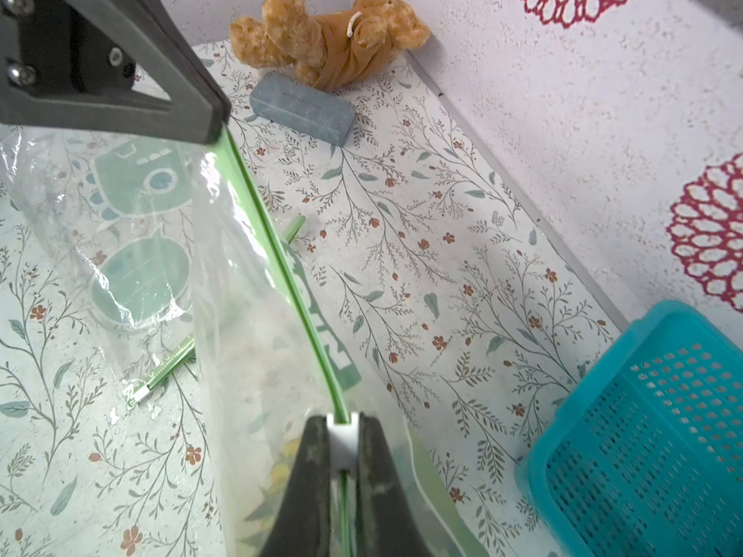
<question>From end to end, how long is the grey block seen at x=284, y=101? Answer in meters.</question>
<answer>Roughly 0.164 meters.</answer>
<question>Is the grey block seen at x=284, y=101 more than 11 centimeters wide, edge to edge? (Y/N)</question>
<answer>N.</answer>
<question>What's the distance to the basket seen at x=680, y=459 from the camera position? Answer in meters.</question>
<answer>Roughly 0.386 meters.</answer>
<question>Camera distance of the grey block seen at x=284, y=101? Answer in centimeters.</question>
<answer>Roughly 53.7 centimeters.</answer>
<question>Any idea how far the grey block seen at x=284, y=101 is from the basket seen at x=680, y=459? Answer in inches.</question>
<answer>Roughly 26.0 inches.</answer>
